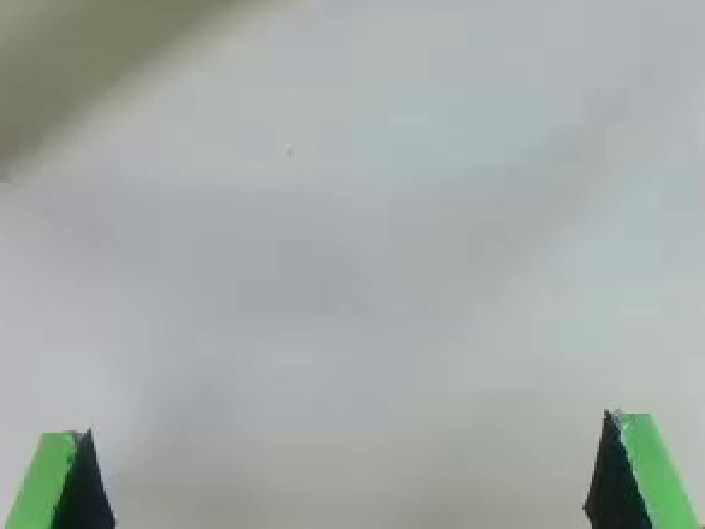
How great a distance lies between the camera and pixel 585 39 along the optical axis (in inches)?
9.12

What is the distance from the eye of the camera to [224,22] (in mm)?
242

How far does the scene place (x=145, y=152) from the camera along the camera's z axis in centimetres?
24.3

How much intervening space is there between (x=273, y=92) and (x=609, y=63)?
0.310ft

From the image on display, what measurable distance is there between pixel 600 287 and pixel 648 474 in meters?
0.12

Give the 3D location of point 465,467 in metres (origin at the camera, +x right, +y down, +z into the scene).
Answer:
(0.031, 0.055, 0.232)

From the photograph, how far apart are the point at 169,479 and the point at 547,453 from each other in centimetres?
10.5

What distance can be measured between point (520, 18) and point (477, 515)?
0.452ft

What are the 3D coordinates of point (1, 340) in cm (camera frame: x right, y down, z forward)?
(-10.4, 2.3, 24.6)

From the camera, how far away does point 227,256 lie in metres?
0.24

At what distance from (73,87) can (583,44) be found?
148 mm

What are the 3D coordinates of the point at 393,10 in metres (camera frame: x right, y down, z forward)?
(0.011, -0.071, 0.237)

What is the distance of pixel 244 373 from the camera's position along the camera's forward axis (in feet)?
0.78

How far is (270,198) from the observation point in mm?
239

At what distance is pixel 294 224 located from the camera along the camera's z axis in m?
0.24

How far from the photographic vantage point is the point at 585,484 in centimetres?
22.9

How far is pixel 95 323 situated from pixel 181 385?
0.102 ft

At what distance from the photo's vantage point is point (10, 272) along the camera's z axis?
0.807 feet
